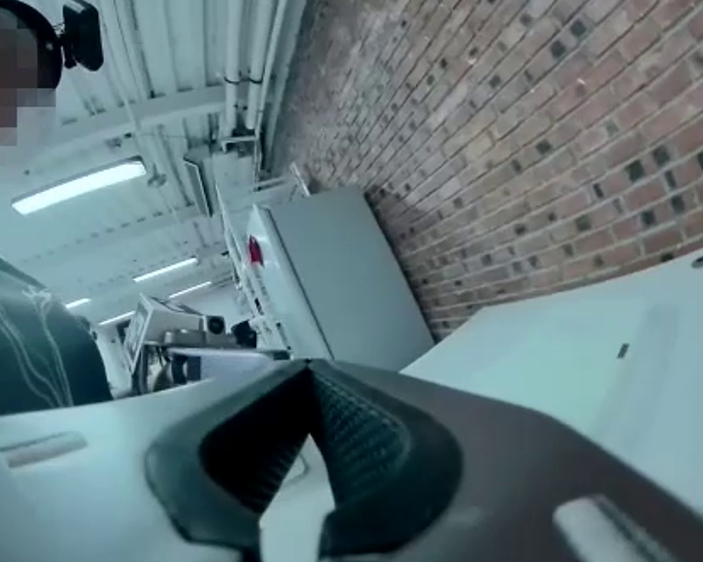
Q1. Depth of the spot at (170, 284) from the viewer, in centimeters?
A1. 354.9 centimeters

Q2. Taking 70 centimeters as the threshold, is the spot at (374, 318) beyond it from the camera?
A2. yes

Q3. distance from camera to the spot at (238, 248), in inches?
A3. 57.3 inches

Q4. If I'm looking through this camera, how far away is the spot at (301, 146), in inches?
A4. 65.8 inches

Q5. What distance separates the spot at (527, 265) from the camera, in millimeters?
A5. 787 millimeters

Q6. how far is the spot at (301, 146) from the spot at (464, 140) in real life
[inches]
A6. 50.3 inches

